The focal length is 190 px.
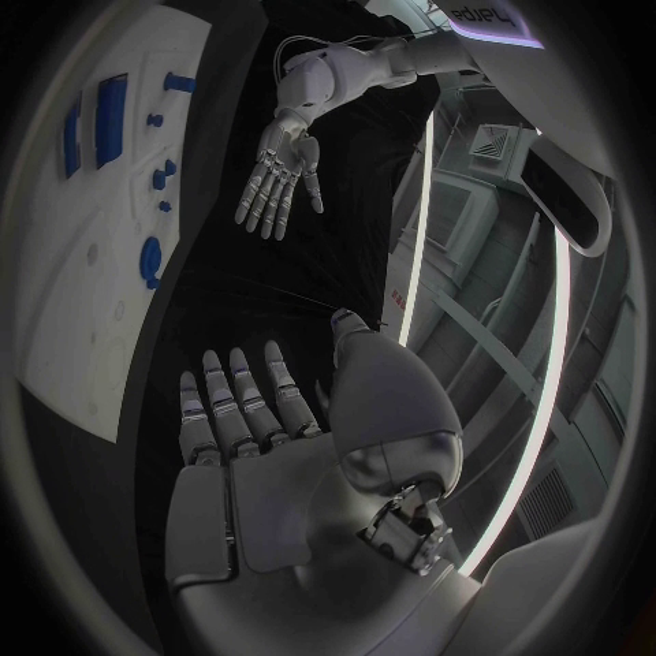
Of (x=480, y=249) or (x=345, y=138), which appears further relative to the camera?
(x=480, y=249)

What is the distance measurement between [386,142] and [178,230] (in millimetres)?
1266

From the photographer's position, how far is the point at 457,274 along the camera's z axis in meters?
1.889

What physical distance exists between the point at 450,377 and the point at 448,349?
0.967ft

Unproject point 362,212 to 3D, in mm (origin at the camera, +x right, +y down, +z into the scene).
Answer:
(233, -533, 976)

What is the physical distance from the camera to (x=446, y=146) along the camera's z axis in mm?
2007

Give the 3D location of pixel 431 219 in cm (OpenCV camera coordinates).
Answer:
(152.3, -121.7, 216.0)

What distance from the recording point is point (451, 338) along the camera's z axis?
2.033 meters

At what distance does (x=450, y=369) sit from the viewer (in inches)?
78.58

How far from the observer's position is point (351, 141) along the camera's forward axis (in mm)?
844

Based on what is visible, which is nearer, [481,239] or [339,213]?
[339,213]

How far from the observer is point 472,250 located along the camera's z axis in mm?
1783

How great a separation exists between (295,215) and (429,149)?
1864 millimetres

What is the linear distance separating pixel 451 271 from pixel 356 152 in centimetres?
173.3

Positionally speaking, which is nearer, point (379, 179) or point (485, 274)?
point (379, 179)

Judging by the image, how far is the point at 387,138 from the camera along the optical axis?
0.946m

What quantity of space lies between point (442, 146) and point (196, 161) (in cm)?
347.8

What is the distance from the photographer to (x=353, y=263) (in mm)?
979

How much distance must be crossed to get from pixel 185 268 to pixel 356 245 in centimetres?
82.6

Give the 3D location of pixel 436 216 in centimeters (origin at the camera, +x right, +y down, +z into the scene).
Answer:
(160.3, -125.1, 212.8)

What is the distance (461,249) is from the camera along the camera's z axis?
1.787 m
